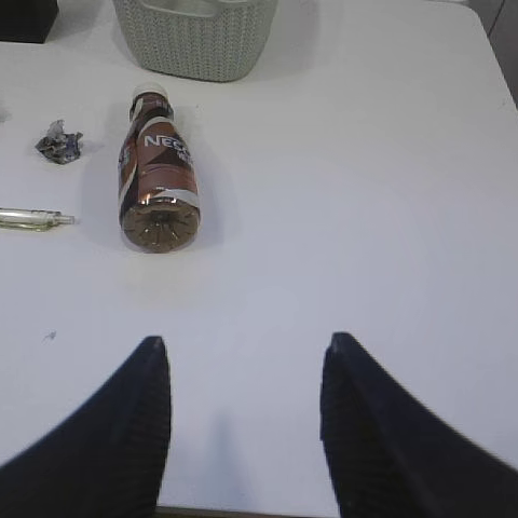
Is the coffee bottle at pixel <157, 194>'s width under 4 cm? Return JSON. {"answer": false}
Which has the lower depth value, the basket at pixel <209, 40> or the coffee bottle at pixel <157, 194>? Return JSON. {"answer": "coffee bottle"}
